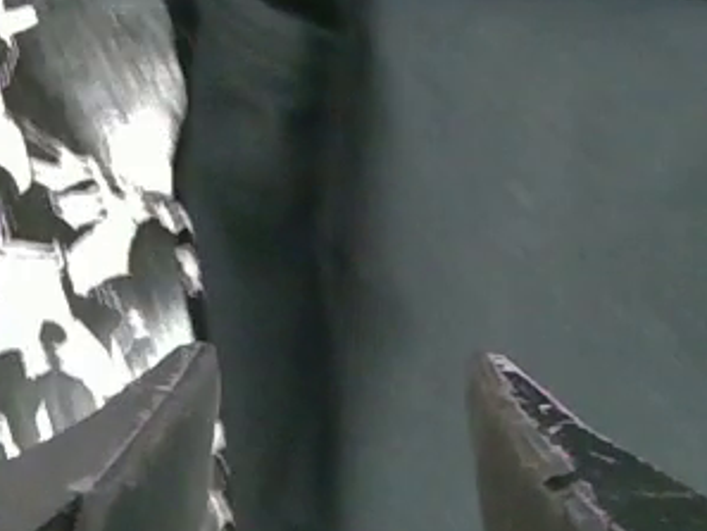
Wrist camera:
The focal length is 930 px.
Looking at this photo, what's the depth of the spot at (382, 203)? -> 0.190 m
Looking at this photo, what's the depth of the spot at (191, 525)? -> 0.126 m
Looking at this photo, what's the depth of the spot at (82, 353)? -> 0.191 m
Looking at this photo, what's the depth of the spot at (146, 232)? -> 0.191 m
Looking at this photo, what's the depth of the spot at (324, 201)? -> 0.196 m
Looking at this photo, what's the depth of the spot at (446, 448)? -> 0.202 m
